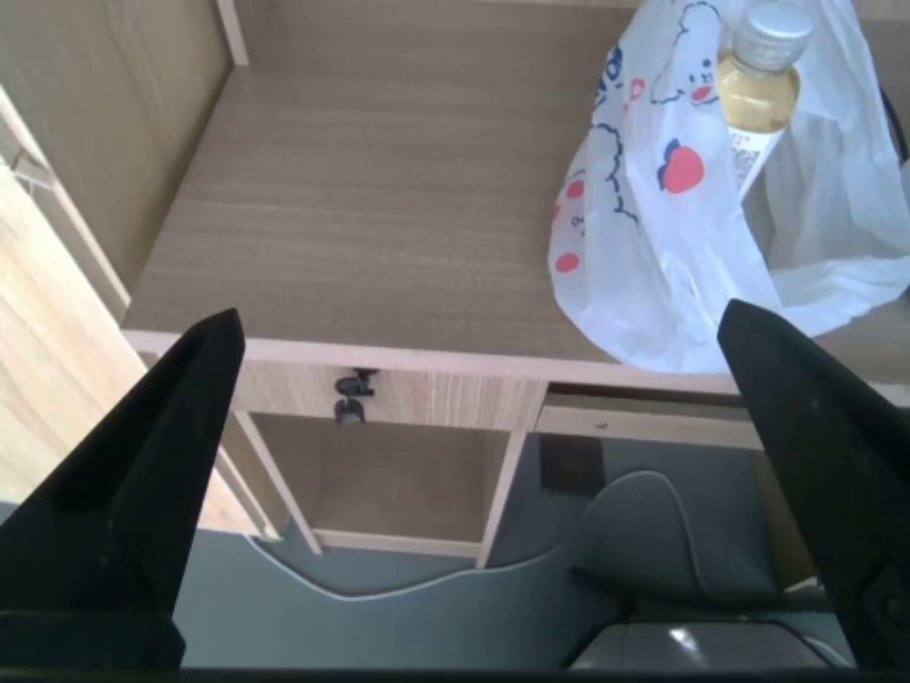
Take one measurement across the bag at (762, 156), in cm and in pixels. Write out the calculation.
Actual span ≈ 24.8 cm
Endpoints: (550, 236), (884, 112)
Span in pixels = √((884 - 550)² + (236 - 112)²) = 356 px
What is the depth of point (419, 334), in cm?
43.8
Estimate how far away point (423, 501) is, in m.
0.97
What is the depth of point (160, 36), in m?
0.50
